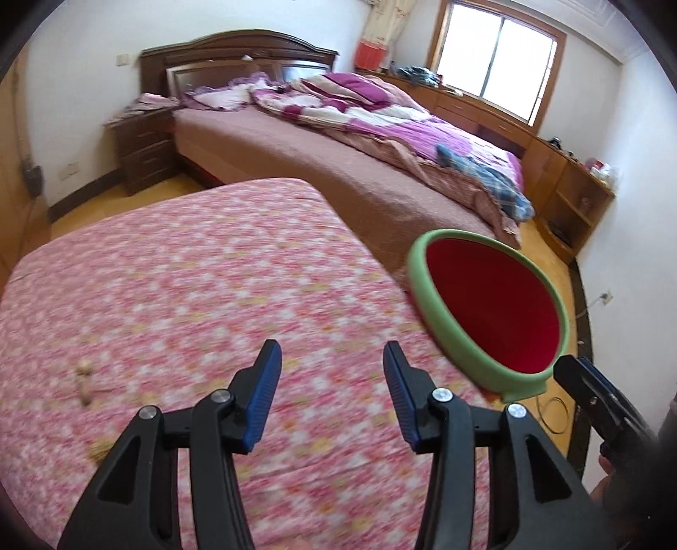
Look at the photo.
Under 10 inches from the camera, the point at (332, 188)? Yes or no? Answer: No.
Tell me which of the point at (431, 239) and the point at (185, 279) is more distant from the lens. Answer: The point at (431, 239) is the farther one.
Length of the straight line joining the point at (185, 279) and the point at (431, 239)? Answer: I get 11.4 inches.
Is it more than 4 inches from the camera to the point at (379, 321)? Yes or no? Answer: Yes.
